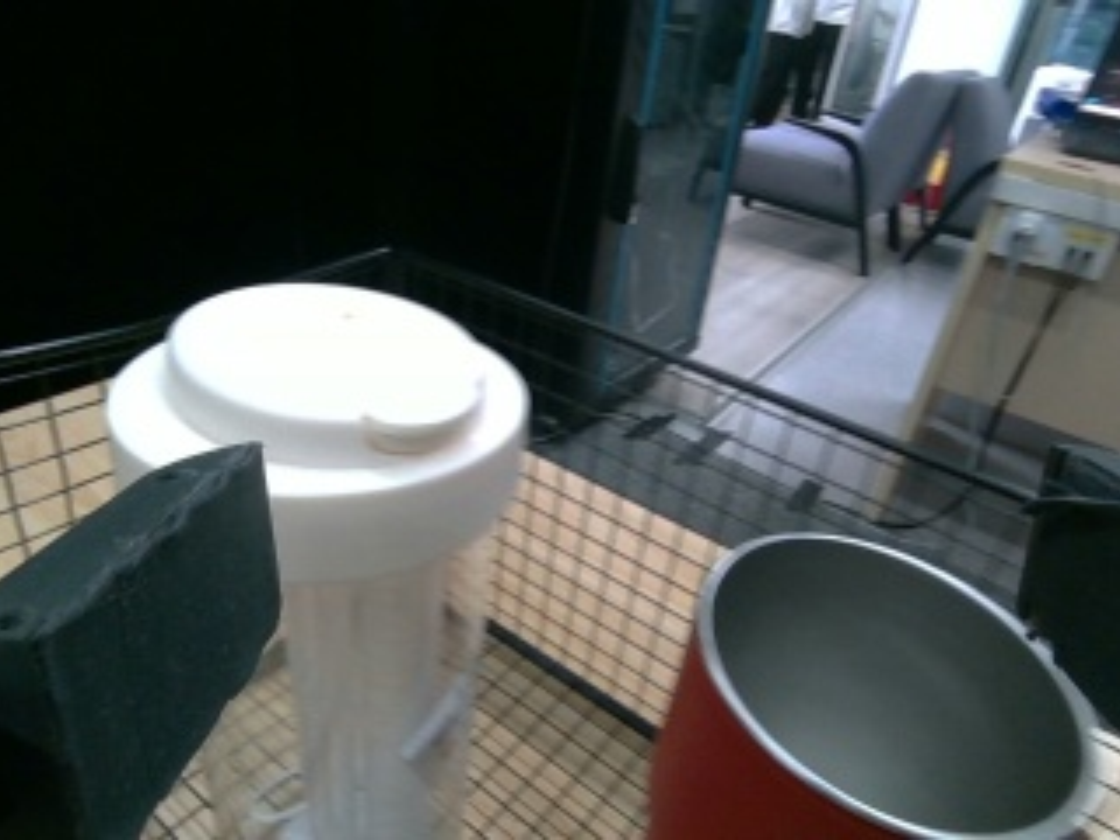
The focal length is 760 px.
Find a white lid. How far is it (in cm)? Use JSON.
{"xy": [330, 372], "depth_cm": 14.8}
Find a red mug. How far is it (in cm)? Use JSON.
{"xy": [876, 715], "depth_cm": 21.1}
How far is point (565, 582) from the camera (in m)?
0.376
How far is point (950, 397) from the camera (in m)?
1.407
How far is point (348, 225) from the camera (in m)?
1.434
